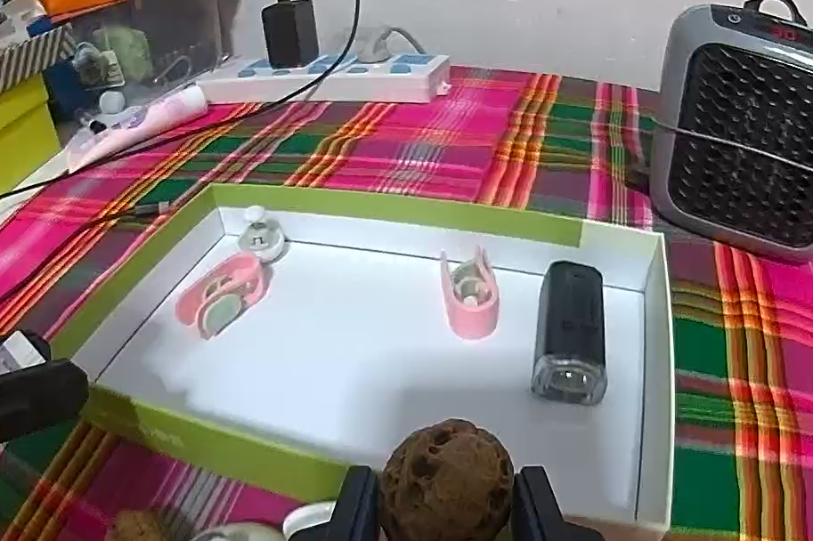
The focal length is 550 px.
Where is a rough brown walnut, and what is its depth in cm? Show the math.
Location: (447, 493)
Edges: (380, 496), (511, 496)
Span in the image = 511 - 380 = 131 px
Physical span ≈ 2.7 cm
Distance from the camera = focal length × physical span / span in the image = 550 × 2.7 / 131 = 11.3 cm
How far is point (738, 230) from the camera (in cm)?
26.3
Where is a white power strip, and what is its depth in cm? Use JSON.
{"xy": [385, 85], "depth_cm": 43.6}
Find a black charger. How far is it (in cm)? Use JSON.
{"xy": [289, 32], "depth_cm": 44.1}
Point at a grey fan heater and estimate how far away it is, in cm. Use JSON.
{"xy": [759, 121], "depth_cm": 22.4}
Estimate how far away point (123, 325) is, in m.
0.233
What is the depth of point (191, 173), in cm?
36.9
